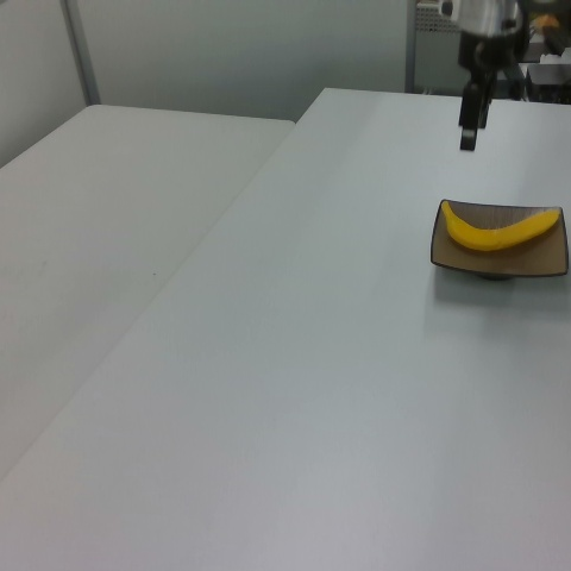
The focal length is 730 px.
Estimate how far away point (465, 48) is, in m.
1.031
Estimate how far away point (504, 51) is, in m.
1.016
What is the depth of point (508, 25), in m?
0.984
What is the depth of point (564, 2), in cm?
86.0
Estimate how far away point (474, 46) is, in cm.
101.7
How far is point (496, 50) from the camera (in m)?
1.011
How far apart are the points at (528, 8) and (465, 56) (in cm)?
14.9
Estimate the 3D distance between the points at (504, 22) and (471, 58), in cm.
6.6
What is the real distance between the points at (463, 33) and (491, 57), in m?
0.060
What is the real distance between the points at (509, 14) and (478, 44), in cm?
5.5
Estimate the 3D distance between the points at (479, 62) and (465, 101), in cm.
5.7
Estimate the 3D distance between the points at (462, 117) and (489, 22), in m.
0.131
